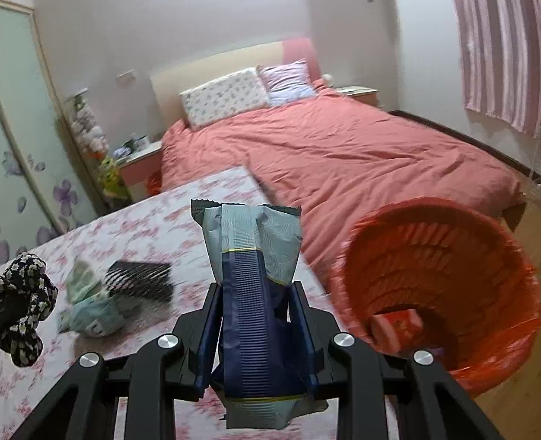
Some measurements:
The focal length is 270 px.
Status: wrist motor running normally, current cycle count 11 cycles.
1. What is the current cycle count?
The current cycle count is 11 cycles.
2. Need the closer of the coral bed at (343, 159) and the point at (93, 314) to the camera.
the point at (93, 314)
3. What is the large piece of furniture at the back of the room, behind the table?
A bed
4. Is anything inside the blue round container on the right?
Yes, but the container is orange-red, not blue
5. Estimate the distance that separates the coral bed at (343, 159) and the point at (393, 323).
789 millimeters
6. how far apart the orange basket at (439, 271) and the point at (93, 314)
509 millimeters
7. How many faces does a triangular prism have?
Five faces
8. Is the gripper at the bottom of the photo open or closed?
It is partly open, with fabric between its fingers.
